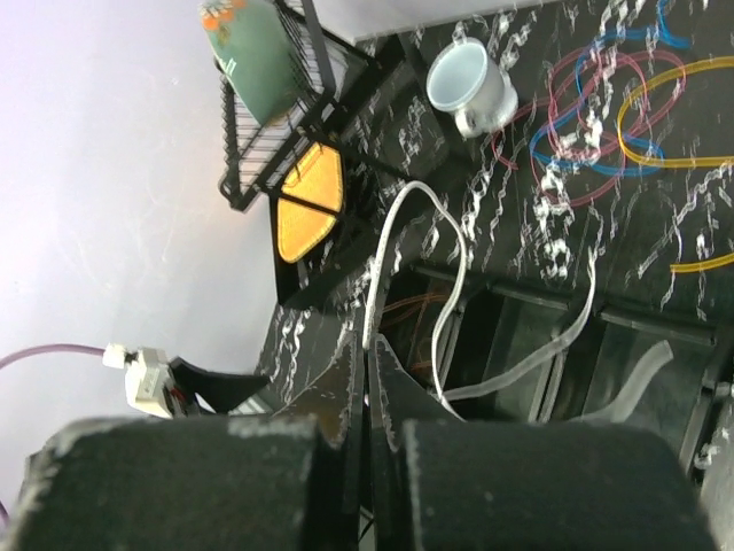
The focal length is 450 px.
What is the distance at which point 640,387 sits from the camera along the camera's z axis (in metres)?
0.43

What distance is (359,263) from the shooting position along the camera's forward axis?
0.70 metres

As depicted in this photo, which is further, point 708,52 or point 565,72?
point 565,72

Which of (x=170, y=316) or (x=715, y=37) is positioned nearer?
(x=715, y=37)

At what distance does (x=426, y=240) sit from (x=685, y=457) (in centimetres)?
39.4

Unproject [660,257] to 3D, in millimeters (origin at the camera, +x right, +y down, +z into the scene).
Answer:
(285, -23, 440)

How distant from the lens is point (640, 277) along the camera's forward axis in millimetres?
449

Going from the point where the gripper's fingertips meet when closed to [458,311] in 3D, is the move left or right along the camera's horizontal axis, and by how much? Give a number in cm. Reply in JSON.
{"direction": "right", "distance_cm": 9.9}

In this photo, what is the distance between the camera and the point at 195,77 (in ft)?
2.50

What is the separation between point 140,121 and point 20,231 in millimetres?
247

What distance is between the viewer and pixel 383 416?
0.08 meters

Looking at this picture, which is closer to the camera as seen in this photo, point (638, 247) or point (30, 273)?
point (638, 247)

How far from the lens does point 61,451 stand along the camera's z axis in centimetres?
3.2

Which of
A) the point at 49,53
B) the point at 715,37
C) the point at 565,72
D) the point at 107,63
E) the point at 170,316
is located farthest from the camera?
the point at 170,316

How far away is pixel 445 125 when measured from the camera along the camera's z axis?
562 mm

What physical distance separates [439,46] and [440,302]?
41.1 centimetres

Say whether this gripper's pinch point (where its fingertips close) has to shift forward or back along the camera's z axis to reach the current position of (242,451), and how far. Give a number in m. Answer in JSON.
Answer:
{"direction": "back", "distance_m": 0.117}

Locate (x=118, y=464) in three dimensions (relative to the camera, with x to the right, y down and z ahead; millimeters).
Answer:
(-18, 13, 32)

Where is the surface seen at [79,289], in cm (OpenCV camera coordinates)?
(-48.3, 1.5, 73.6)

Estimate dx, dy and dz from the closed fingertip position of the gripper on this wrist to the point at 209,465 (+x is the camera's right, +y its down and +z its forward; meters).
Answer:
(-0.010, -0.006, -0.118)

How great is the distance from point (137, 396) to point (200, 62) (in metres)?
0.58

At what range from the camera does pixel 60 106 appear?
0.66 meters

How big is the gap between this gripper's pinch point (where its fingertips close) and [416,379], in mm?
490

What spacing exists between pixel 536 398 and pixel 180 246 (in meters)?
0.67

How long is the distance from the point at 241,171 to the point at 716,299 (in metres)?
0.54

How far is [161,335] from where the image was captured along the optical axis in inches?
33.23

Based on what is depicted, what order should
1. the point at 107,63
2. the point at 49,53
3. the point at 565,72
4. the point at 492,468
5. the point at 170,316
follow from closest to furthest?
the point at 492,468 → the point at 565,72 → the point at 49,53 → the point at 107,63 → the point at 170,316
